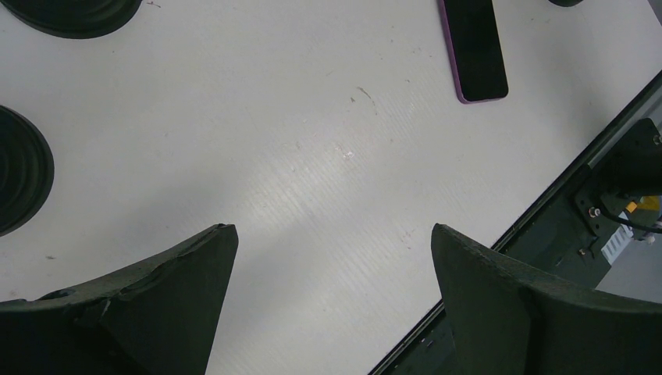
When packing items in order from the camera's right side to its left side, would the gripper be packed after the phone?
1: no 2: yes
2
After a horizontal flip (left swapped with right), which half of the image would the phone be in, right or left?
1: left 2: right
1
